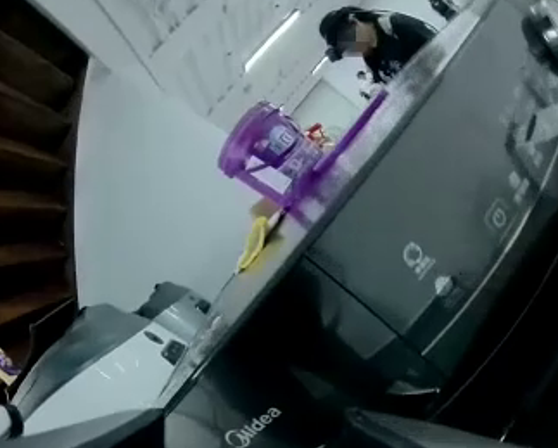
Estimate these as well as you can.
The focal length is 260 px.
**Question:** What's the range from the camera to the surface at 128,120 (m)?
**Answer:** 1.56 m

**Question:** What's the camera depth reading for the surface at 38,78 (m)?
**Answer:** 1.12 m

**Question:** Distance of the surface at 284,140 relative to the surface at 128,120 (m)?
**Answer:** 1.56 m

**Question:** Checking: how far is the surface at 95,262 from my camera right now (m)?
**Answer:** 1.43 m

